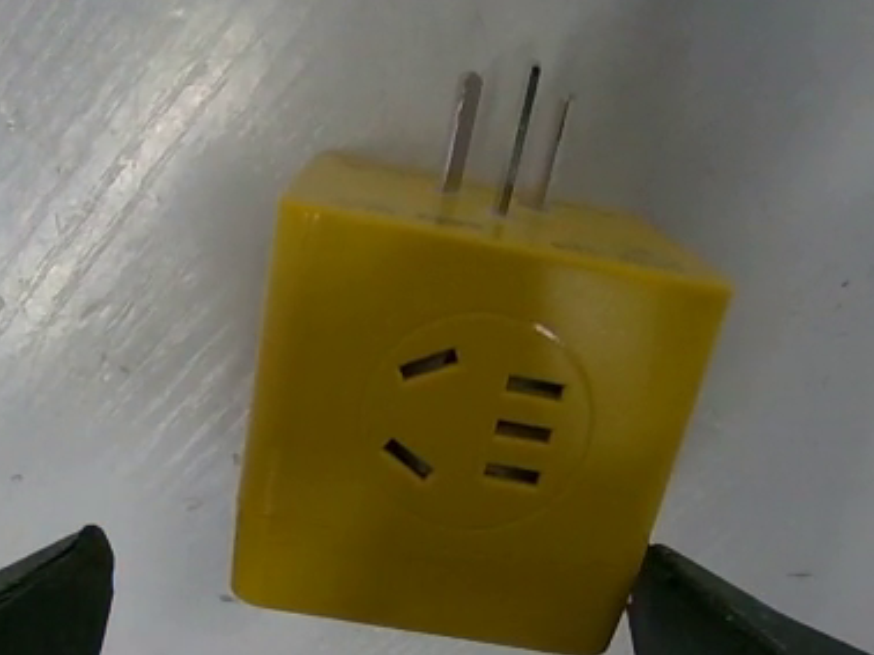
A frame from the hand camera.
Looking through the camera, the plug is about twelve centimetres away.
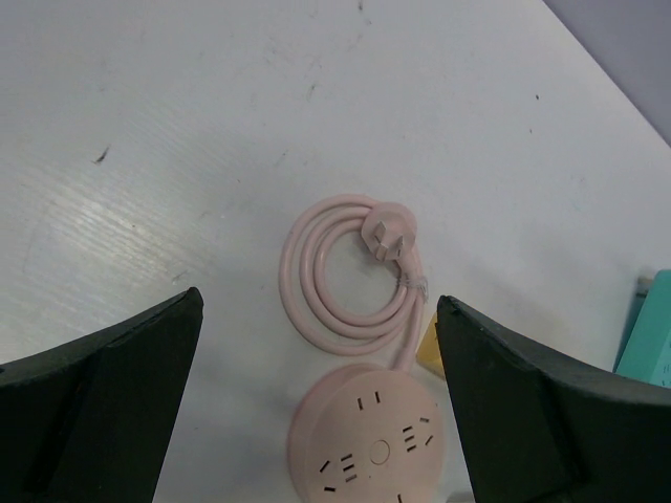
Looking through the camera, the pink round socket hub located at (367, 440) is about twenty-five centimetres away.
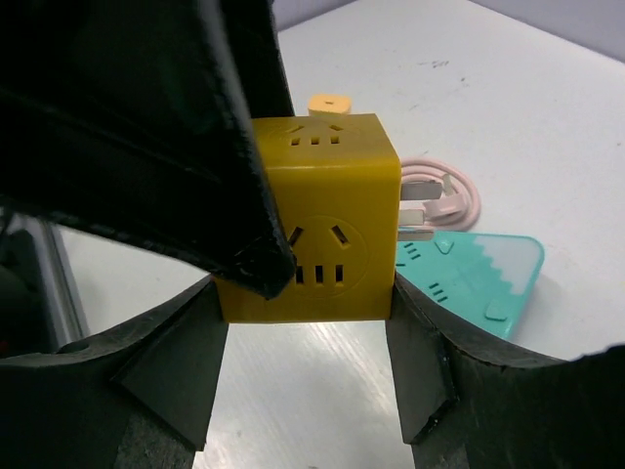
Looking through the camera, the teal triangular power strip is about twenty-nine centimetres away.
